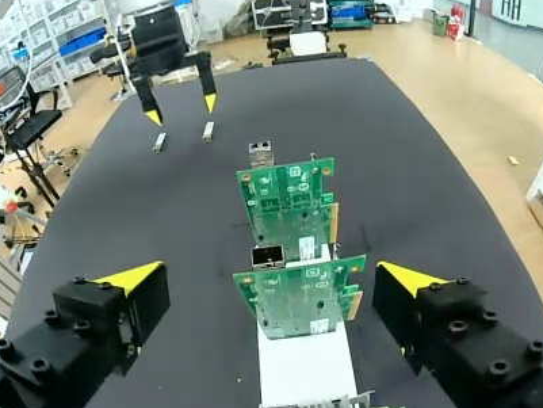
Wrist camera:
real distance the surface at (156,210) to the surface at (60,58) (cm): 448
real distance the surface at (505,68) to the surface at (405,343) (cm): 350
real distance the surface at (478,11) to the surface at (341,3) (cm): 210
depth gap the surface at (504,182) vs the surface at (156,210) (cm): 79
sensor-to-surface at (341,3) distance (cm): 296
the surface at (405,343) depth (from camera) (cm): 8
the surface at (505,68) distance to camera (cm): 206
